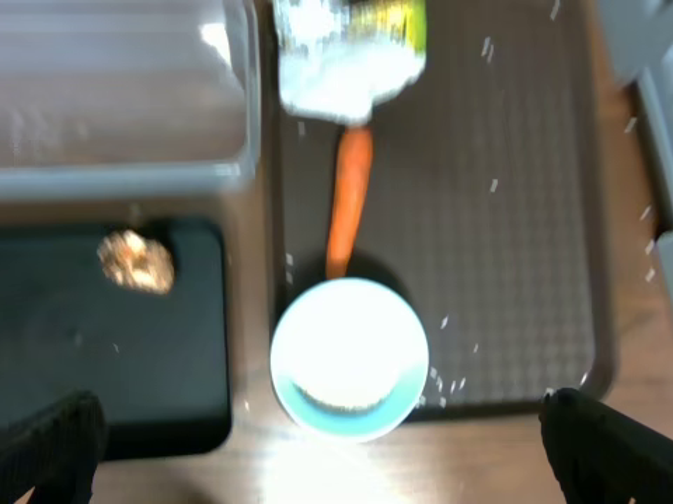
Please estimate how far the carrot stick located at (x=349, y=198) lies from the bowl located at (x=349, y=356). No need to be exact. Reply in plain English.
Roughly 131 mm.
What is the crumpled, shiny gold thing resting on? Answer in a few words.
The black tray on the left
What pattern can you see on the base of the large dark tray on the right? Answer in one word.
Grid
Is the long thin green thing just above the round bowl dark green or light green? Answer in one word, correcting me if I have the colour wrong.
Orange
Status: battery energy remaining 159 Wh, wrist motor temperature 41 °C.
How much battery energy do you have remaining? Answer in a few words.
159 Wh
